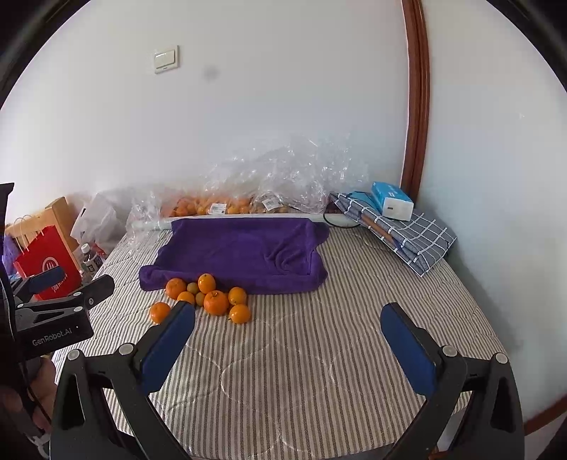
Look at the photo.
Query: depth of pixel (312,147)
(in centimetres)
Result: It's 63.0 cm away.
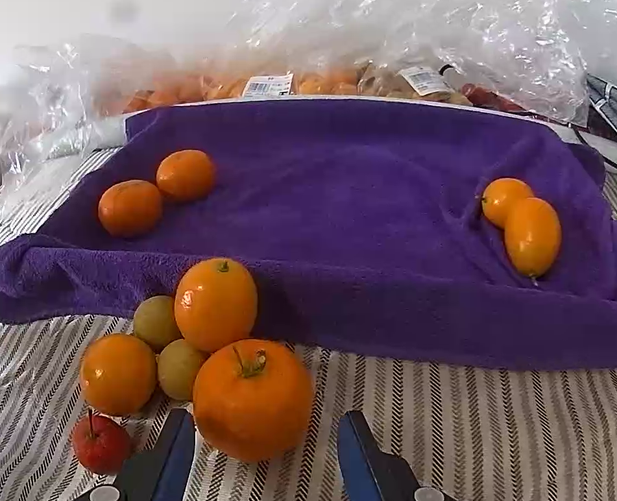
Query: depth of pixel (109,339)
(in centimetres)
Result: It's 14.4 cm away.
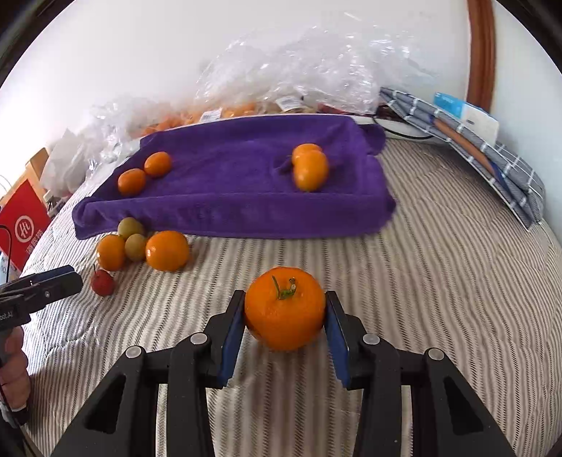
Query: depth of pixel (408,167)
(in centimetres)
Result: It's 24.9 cm away.
